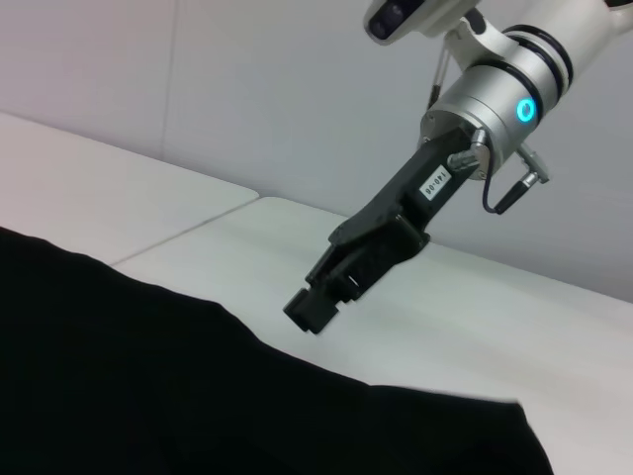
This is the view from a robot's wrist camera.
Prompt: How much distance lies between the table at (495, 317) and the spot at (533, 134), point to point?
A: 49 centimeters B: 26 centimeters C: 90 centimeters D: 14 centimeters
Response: B

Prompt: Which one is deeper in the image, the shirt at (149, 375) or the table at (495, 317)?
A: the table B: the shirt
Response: A

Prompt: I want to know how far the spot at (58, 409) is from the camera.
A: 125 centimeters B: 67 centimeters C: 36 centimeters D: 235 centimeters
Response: C

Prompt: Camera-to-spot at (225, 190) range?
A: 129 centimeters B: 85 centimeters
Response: B

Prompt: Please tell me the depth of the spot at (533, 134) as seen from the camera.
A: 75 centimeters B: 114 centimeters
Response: A

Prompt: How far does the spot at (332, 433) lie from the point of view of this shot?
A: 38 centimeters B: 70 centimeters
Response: A

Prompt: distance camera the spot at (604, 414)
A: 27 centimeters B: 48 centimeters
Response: B

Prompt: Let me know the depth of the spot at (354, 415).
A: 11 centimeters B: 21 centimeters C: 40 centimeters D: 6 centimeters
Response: C

